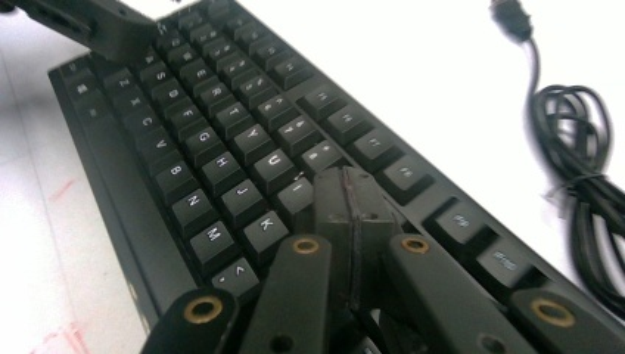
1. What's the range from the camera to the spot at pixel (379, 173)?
134 mm.
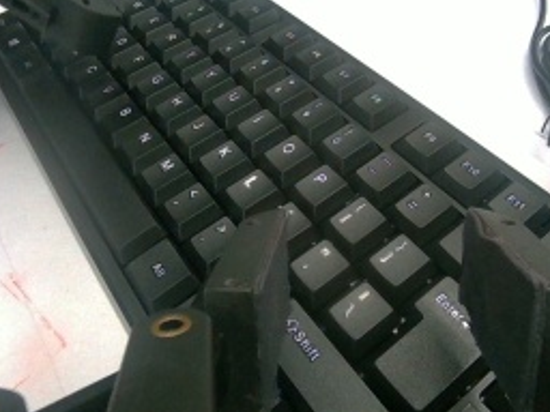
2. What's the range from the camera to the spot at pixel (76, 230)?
190 mm.
